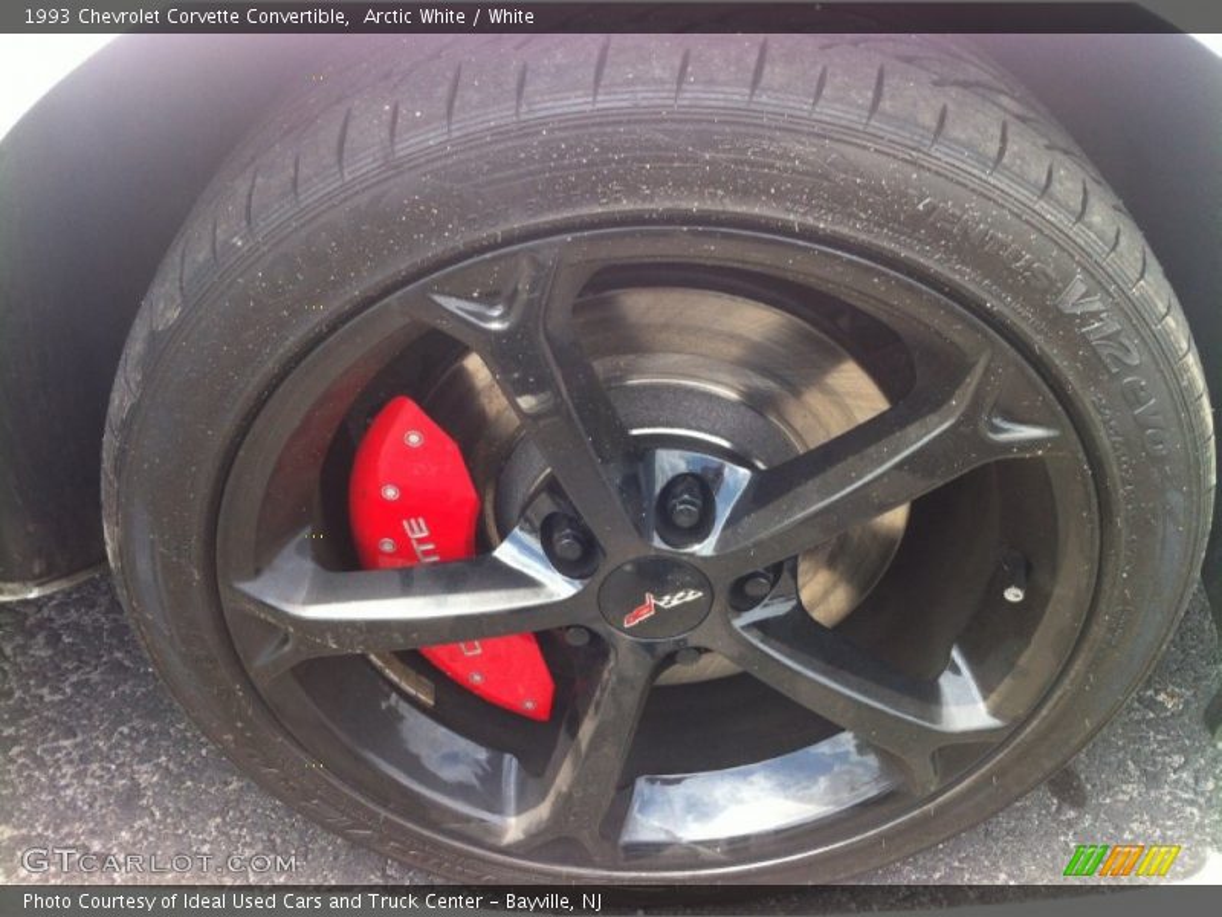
Let's figure out how wide the wheel center cap @ <656, 598> is. [m] Number only.
Answer:
0.07
Let's figure out how wide the brake rotor @ <695, 407> is. [m] Number only.
Answer:
0.30
Let's figure out how wide the tire @ <654, 165> is. [m] Number only.
Answer:
0.57
Let's figure out how wide the red brake caliper @ <437, 531> is. [m] Number only.
Answer:
0.07
Estimate the physical length of the black wheel spoke @ <407, 602> from the picture. [m] Number only.
Answer:
0.20
What's the span of the red brake caliper @ <437, 531> along its longest direction, in m? Number only.
Answer:
0.21
